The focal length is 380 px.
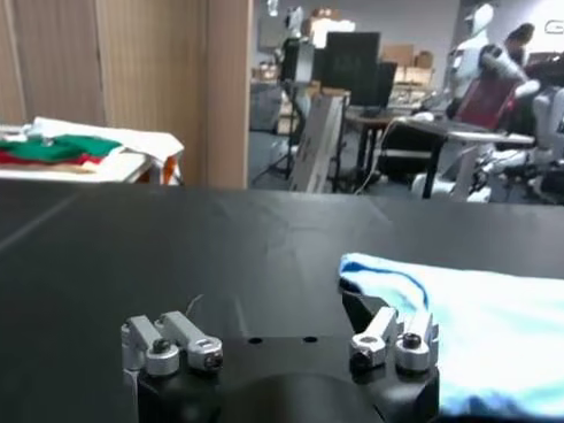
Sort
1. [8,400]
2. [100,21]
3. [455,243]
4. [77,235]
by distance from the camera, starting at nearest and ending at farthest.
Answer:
[8,400]
[77,235]
[455,243]
[100,21]

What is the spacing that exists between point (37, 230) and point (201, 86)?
5.103ft

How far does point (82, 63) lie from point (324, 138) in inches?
59.06

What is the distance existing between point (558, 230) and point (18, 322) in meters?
0.755

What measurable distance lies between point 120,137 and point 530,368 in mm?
998

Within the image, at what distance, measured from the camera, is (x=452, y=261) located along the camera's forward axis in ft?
1.650

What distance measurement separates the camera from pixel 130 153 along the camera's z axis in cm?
93.7

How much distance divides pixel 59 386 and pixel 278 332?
178 millimetres

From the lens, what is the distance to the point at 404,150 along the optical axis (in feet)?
12.760

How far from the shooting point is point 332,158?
257.1 cm

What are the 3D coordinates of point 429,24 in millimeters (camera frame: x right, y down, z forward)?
(2437, -3100, 6391)

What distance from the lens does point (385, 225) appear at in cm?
59.7

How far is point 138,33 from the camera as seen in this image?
5.411 ft

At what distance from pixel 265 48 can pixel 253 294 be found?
666.6 centimetres

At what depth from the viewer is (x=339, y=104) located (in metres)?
2.439

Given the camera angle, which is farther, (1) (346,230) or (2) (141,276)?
(1) (346,230)

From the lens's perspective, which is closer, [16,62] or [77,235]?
[77,235]

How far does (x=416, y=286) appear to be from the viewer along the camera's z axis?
36.5 centimetres

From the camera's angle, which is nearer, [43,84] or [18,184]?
[18,184]

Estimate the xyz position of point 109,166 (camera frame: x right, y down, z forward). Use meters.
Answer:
(-0.380, -0.100, 0.809)

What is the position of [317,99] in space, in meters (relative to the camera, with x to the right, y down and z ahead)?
(0.262, -0.834, 2.836)

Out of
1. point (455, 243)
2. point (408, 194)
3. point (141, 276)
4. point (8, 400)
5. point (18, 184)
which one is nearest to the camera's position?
point (8, 400)

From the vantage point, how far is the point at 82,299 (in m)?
0.361
